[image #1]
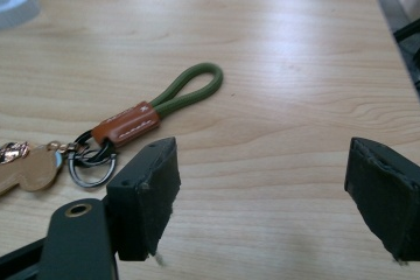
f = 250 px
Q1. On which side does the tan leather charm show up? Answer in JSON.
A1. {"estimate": "left"}

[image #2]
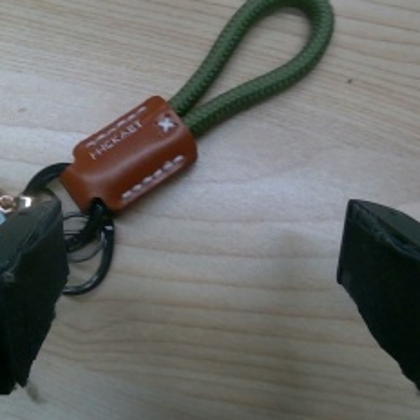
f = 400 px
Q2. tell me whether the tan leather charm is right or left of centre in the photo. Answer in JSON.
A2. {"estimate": "left"}

